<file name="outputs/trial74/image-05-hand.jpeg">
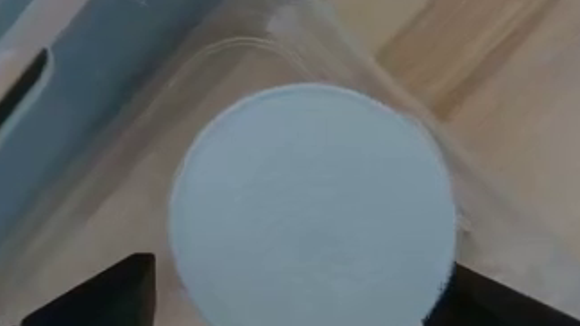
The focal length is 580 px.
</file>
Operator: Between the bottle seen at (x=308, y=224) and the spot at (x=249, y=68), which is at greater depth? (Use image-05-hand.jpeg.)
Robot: the spot at (x=249, y=68)
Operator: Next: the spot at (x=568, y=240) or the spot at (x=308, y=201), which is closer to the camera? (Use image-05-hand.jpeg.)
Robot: the spot at (x=308, y=201)
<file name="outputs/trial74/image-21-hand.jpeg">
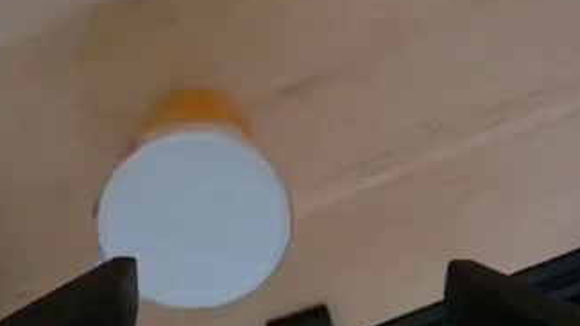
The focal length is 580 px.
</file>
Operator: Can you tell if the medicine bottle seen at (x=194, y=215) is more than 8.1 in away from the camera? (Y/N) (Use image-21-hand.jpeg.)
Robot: N
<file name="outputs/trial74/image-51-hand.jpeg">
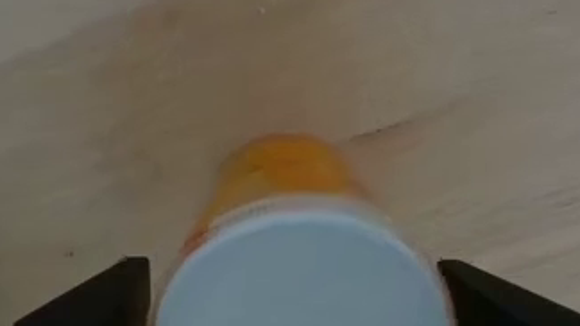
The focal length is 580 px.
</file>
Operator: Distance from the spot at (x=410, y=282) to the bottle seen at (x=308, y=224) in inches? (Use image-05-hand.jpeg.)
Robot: 0.6 in
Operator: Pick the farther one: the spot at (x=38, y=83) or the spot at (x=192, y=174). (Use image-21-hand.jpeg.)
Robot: the spot at (x=38, y=83)
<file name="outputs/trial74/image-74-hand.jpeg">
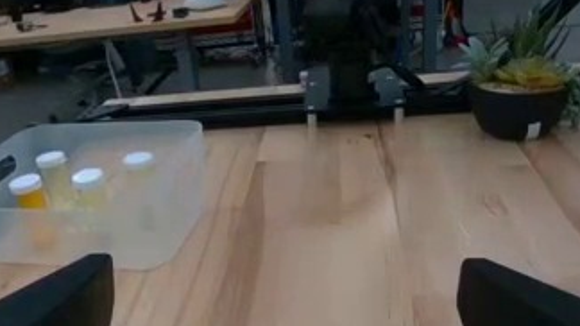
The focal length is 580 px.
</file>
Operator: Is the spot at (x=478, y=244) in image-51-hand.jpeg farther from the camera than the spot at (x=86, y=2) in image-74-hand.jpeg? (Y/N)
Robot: N
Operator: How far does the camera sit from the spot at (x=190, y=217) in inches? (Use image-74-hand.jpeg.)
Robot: 20.4 in
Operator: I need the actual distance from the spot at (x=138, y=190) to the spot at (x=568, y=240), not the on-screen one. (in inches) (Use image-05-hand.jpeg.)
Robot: 4.5 in
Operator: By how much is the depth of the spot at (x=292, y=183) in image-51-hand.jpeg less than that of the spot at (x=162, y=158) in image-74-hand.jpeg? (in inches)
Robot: 18.2 in
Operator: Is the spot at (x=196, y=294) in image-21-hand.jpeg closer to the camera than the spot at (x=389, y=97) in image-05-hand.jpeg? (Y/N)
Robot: Y
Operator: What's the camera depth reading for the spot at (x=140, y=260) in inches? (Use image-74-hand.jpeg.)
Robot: 18.2 in
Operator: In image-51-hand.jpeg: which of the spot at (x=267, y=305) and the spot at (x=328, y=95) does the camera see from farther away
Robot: the spot at (x=328, y=95)
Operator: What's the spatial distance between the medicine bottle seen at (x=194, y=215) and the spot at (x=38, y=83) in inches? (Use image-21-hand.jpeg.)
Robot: 3.4 in
